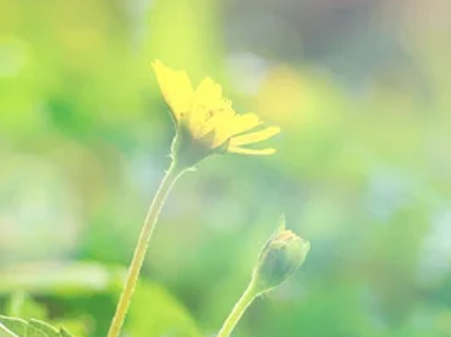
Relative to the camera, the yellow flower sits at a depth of 28 cm.
